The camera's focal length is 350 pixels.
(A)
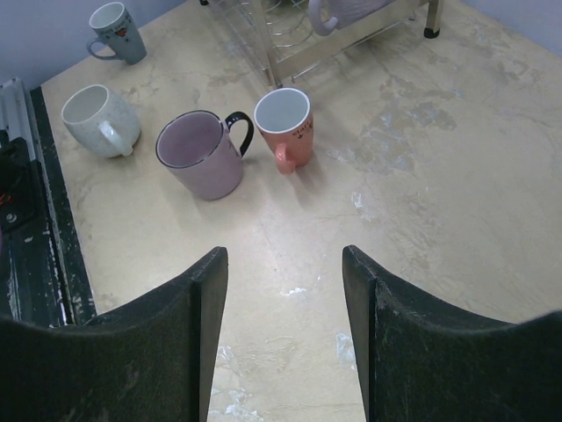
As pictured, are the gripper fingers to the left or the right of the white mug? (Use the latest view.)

right

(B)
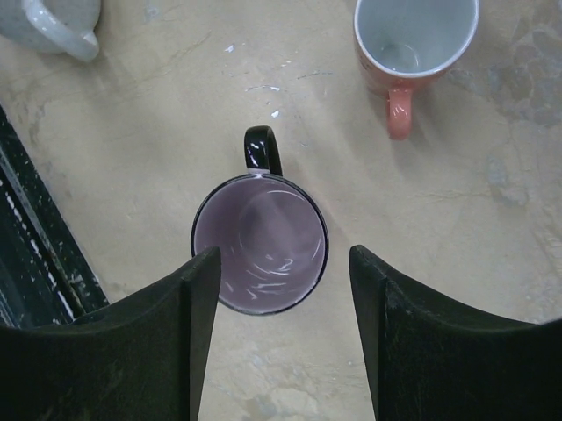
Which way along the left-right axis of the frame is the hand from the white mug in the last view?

right

